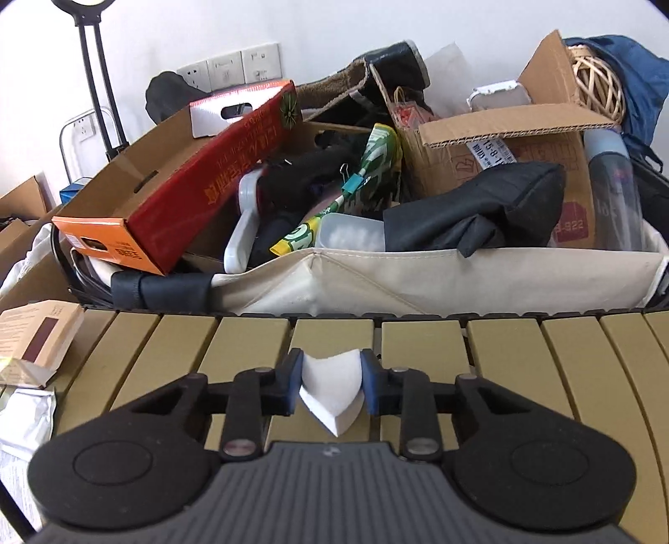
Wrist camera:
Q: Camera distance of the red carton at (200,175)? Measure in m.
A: 0.283
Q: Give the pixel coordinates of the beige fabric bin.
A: (376,280)
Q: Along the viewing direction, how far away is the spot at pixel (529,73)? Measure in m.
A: 0.355
